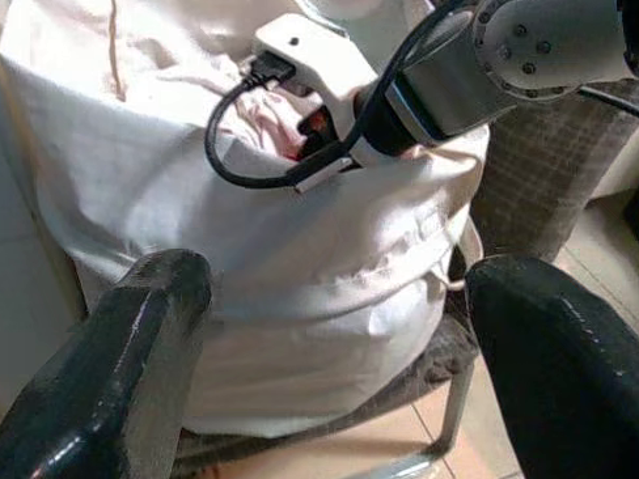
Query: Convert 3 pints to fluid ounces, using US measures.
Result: 3 US pints is 48 US fluid ounces.
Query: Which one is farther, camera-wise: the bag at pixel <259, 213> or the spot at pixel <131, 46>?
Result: the spot at pixel <131, 46>
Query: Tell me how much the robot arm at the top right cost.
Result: Can't tell from the photo.
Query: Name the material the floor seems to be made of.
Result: Tiles, probably ceramic.
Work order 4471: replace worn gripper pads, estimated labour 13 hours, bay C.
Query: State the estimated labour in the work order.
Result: 13 hours.
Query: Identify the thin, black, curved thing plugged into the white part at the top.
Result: A cable.
